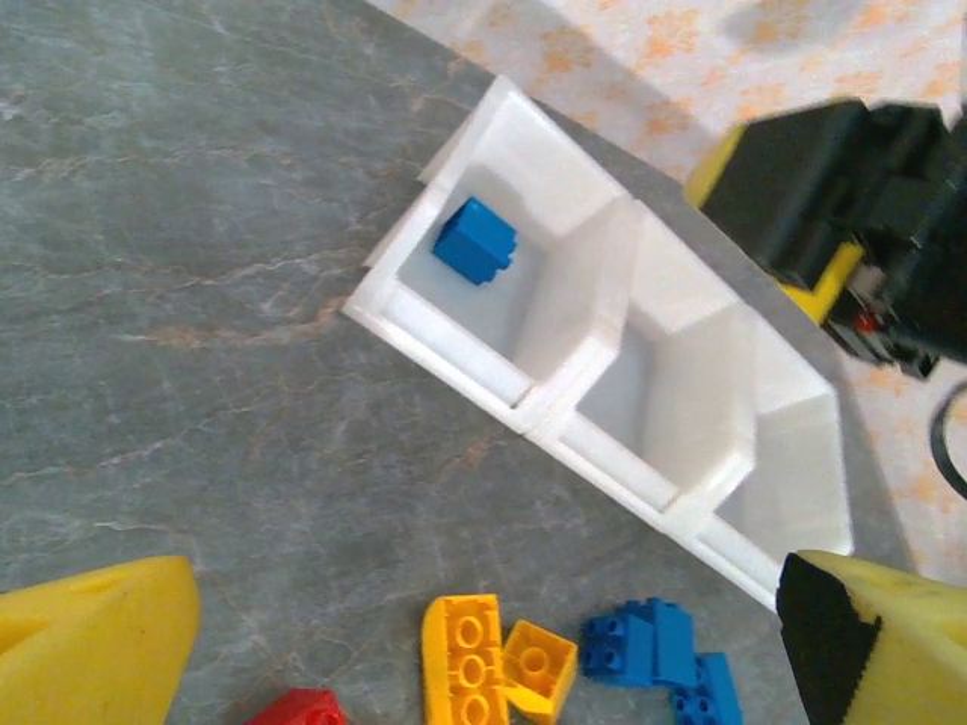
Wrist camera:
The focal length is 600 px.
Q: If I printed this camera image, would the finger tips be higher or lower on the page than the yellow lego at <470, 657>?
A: higher
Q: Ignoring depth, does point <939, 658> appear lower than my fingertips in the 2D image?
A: yes
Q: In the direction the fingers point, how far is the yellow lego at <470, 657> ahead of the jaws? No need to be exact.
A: 11 centimetres
